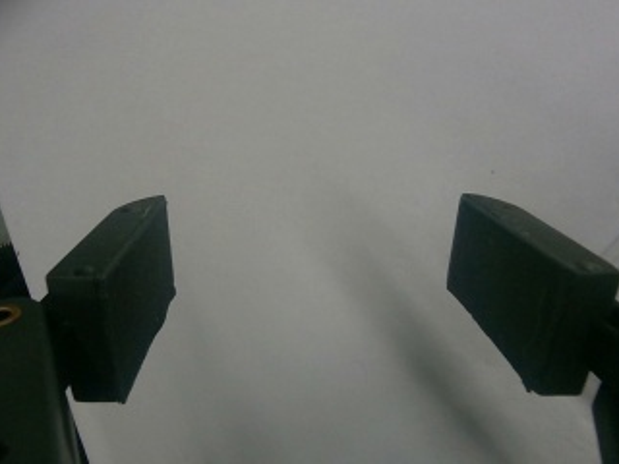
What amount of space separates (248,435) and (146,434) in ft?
0.135

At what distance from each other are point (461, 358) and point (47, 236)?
199mm

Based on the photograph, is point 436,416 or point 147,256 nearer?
point 147,256

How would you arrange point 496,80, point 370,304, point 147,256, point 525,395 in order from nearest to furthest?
1. point 147,256
2. point 525,395
3. point 370,304
4. point 496,80

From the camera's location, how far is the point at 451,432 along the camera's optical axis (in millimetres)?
130

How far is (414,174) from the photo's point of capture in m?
0.169

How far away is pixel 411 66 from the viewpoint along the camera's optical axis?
0.193m

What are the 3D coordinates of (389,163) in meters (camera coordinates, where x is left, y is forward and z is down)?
(-0.032, 0.174, -0.028)

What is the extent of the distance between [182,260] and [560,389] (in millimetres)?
143

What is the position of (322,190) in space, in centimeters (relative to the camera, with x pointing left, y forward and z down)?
(-0.5, 17.7, -1.7)

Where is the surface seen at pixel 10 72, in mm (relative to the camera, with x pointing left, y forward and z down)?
(211, 281, -113)

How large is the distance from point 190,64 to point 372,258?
0.515 ft

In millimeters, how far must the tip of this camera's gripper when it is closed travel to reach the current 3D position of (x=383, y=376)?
54

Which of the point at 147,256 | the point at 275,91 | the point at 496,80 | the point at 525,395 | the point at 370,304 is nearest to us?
the point at 147,256

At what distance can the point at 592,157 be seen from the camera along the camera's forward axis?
0.154 metres

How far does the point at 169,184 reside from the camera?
0.200 metres

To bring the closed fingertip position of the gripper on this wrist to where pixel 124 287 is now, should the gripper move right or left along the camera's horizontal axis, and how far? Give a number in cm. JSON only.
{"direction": "left", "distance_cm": 3.6}

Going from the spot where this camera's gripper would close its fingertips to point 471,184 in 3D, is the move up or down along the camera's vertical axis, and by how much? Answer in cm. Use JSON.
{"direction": "up", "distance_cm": 2.6}

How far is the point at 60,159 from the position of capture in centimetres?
22.8

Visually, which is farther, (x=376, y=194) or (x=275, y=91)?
(x=275, y=91)

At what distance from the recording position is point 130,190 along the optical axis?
20.5cm

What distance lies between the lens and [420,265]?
15.3 centimetres

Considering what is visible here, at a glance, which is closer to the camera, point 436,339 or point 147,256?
point 147,256

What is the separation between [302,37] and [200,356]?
0.165 meters

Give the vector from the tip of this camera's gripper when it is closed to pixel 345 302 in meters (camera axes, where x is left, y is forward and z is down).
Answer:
(-0.012, 0.042, 0.017)

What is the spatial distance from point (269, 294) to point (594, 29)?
168mm

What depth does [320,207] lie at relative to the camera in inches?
6.85
